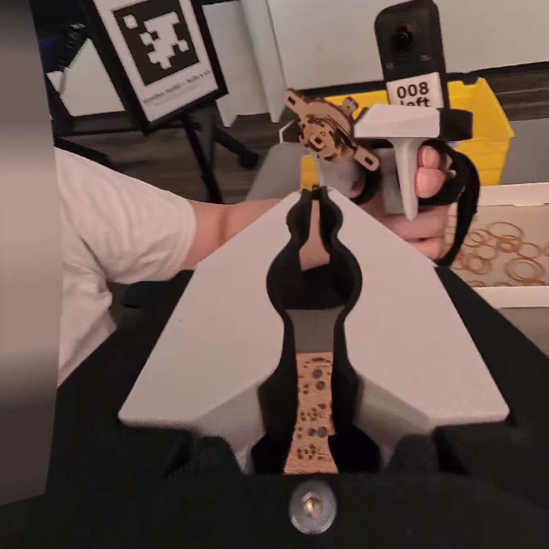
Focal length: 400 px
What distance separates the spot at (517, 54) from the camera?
2328 millimetres
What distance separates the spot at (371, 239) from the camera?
103 millimetres
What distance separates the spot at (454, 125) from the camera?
203 millimetres
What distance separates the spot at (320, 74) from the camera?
2742 millimetres
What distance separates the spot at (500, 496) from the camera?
52 millimetres
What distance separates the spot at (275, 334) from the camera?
81 millimetres
